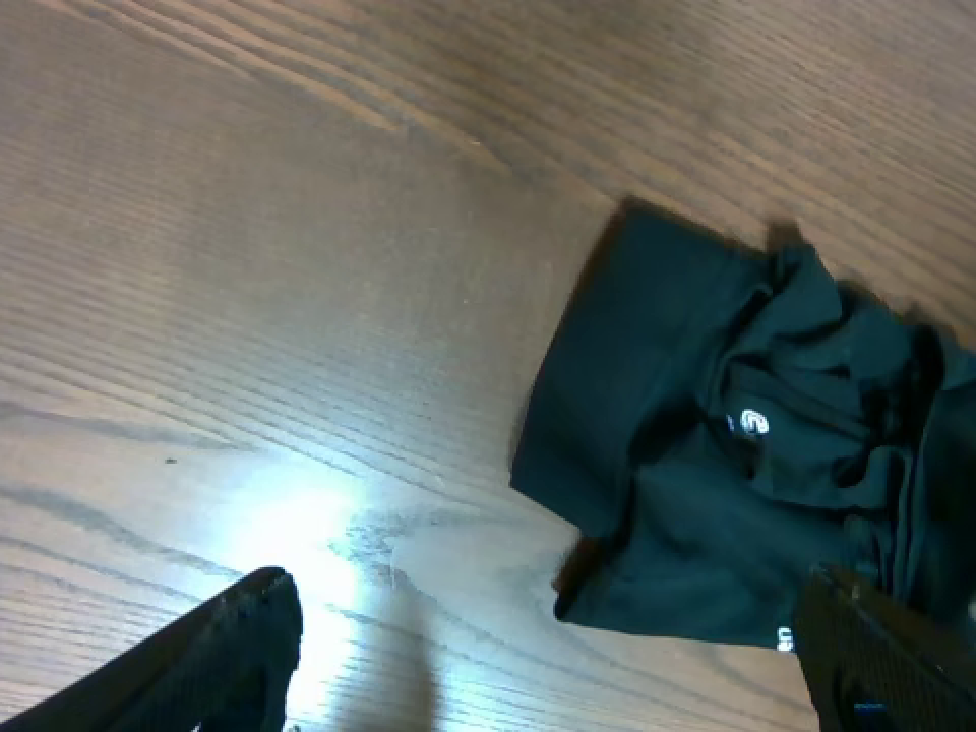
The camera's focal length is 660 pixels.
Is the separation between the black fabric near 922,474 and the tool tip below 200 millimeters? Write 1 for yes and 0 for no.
0
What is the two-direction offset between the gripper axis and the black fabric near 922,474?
right by 219 millimeters and down by 155 millimeters
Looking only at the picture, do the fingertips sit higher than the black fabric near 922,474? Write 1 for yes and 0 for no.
0
